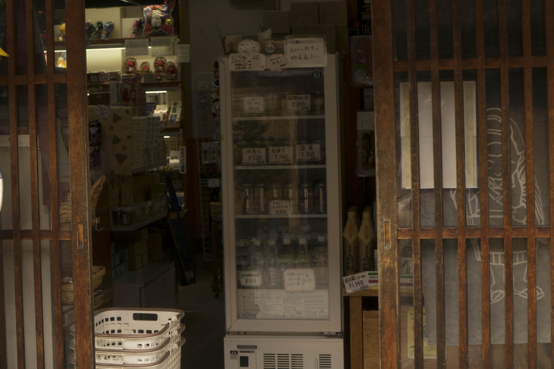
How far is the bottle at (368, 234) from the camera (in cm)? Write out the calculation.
Endpoints: (367, 205), (367, 271)
True size ~ 27.7 cm
Size in the image = 271 - 205 = 66 px
Focal length ~ 1050 px
Depth = focal length * true size / size in the image = 1050 * 27.7 / 66 = 440.7 cm
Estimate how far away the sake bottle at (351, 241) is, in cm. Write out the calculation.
Endpoints: (351, 206), (350, 274)
True size ~ 28.9 cm
Size in the image = sqrt((351 - 350)**2 + (274 - 206)**2) = 68 px
Depth = focal length * true size / size in the image = 1050 * 28.9 / 68 = 446.2 cm
